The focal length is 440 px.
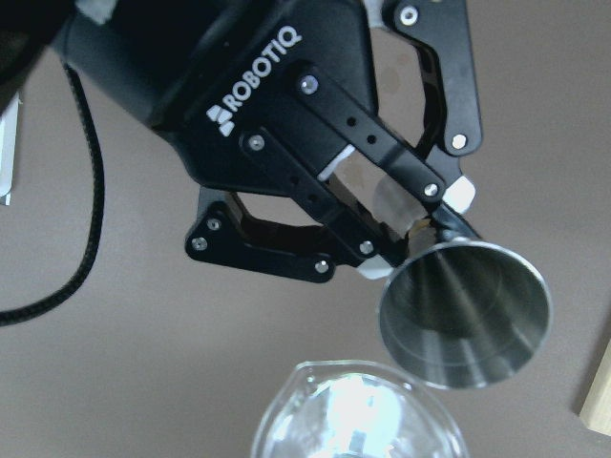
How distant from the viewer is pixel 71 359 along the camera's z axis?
45.8 centimetres

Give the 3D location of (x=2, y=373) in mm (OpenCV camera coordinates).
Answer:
(-332, 159, 479)

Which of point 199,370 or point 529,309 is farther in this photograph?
point 199,370

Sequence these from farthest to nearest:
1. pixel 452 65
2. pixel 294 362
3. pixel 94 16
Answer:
pixel 294 362
pixel 452 65
pixel 94 16

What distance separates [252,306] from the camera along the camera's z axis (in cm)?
40.8

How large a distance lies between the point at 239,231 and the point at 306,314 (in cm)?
24.5

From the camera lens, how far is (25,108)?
1.414ft

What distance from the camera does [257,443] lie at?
1.371 ft

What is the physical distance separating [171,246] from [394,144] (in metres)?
0.316

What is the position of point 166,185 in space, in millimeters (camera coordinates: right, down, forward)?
(-130, -39, 410)

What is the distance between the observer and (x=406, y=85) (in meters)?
0.354

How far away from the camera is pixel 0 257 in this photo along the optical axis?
0.460 meters

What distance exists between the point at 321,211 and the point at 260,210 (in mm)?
242

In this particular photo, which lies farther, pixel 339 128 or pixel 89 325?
pixel 89 325

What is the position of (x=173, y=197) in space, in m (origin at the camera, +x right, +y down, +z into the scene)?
(-0.124, -0.028, 0.410)

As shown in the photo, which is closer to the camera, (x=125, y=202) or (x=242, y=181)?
(x=242, y=181)

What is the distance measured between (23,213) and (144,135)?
0.521 feet

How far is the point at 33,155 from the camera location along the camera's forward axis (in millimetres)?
435

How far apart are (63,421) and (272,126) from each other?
1.553ft

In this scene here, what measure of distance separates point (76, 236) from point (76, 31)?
0.363 m

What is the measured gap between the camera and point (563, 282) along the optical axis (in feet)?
1.140

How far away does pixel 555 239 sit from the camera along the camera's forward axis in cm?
34.5

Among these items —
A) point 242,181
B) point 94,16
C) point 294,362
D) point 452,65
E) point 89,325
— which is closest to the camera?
point 94,16
